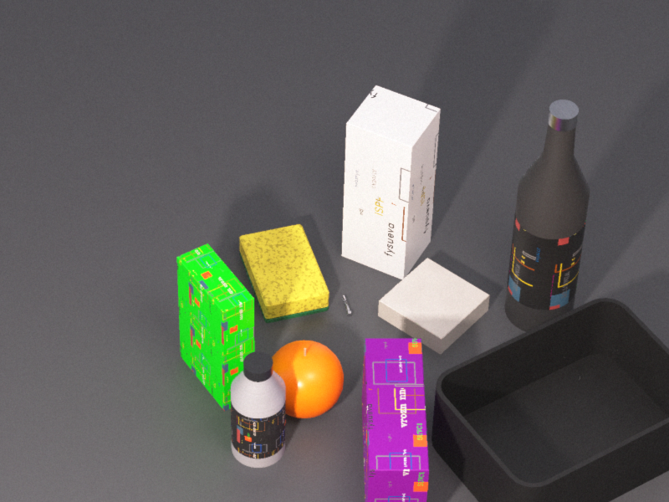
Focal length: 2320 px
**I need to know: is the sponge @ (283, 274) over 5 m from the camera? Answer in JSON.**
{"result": false}

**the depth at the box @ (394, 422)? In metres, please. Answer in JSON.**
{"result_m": 2.3}

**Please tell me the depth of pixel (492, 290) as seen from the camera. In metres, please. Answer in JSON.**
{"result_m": 2.6}

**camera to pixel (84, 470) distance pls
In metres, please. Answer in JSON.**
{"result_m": 2.4}

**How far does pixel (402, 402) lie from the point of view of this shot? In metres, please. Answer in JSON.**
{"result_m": 2.4}

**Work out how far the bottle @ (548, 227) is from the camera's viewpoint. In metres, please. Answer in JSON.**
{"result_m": 2.4}

